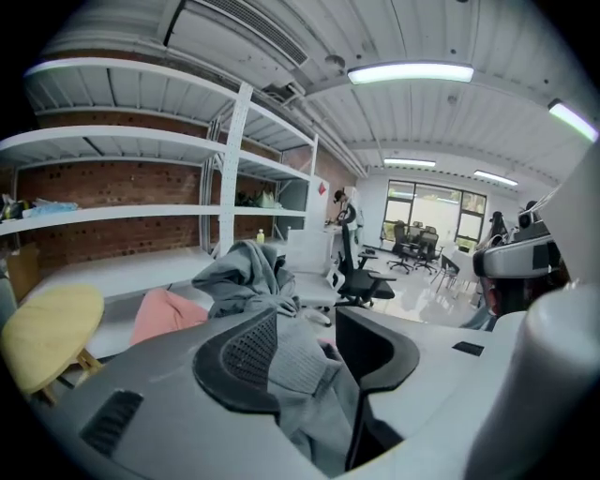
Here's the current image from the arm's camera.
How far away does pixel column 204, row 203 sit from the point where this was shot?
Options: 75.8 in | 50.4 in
50.4 in
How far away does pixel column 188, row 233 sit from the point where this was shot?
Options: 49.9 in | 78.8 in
49.9 in
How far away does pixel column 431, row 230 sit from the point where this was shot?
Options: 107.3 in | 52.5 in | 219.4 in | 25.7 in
107.3 in
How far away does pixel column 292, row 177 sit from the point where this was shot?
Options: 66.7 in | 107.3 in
66.7 in
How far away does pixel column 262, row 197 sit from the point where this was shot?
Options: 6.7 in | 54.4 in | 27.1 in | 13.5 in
54.4 in
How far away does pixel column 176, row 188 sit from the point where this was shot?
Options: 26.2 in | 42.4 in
42.4 in
